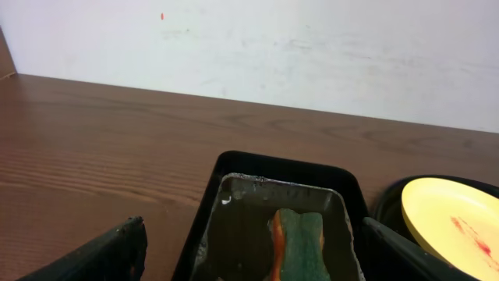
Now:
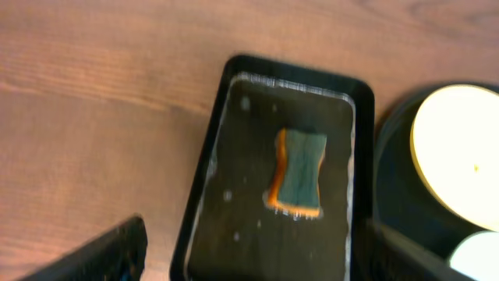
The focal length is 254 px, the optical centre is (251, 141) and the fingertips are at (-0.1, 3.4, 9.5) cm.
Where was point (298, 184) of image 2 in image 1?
[302, 262]
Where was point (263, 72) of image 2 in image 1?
[253, 172]
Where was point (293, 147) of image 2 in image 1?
[289, 223]
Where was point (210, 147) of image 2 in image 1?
[200, 231]
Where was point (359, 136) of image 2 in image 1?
[354, 221]
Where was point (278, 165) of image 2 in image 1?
[276, 246]
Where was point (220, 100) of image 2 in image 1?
[211, 191]
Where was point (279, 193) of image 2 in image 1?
[282, 271]
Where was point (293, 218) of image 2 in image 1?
out of view
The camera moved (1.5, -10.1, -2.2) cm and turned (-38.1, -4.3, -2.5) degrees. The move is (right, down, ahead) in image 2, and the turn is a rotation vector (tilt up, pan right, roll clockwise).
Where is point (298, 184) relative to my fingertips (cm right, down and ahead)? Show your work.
In image 1: (302, 262)
Lens distortion: small
Without the rotation = (302, 262) rotated by (38.1, 4.3, 2.5) degrees = (317, 87)
Shift in y = 87 - 184 = -97 px
Pixels from centre = 87 - 141 = -54 px
Depth = (focal length · move down - pixels from centre · move ahead) / shift = (254 · (-10.1) - (-54) · (-2.2)) / (-97) = (-2565.4 - 118.8) / (-97) = -2684.2 / (-97) = 27.7 cm
Right of the camera = (x - centre x) · depth / focal length = (298 - 251) · 27.7 / 254 = 5.1 cm
Down from the camera = (y - centre y) · depth / focal length = (184 - 141) · 27.7 / 254 = 4.7 cm
Offset = (right, down, depth) - fingertips = (5.1, 4.7, 27.7) - (-0.1, 3.4, 9.5) = (5.2, 1.3, 18.2) cm
Between the fingers? no
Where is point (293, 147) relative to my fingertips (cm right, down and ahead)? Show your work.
In image 1: (289, 223)
Lens distortion: small
Without the rotation = (289, 223) rotated by (38.1, 4.3, 2.5) degrees = (310, 50)
Shift in y = 50 - 147 = -97 px
Pixels from centre = 50 - 141 = -91 px
Depth = (focal length · move down - pixels from centre · move ahead) / shift = (254 · (-10.1) - (-91) · (-2.2)) / (-97) = (-2565.4 - 200.2) / (-97) = -2765.6 / (-97) = 28.5 cm
Right of the camera = (x - centre x) · depth / focal length = (293 - 251) · 28.5 / 254 = 4.7 cm
Down from the camera = (y - centre y) · depth / focal length = (147 - 141) · 28.5 / 254 = 0.7 cm
Offset = (right, down, depth) - fingertips = (4.7, 0.7, 28.5) - (-0.1, 3.4, 9.5) = (4.8, -2.7, 19.0) cm
Between the fingers? no
